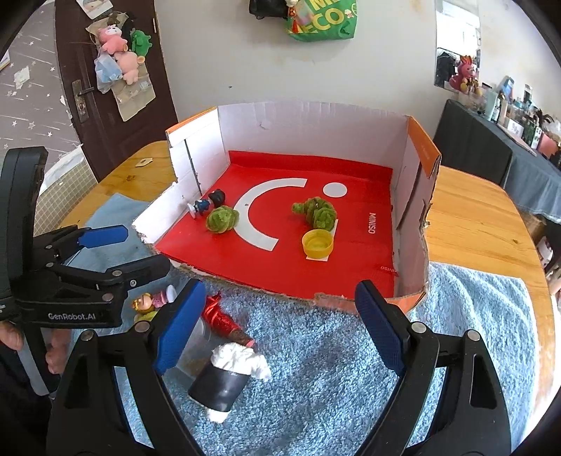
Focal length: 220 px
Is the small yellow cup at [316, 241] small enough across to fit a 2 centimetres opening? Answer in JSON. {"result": false}
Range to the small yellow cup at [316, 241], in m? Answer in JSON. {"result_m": 0.21}
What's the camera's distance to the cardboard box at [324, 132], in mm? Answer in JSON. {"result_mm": 271}
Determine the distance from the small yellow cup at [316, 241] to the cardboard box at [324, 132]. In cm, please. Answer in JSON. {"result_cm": 16}
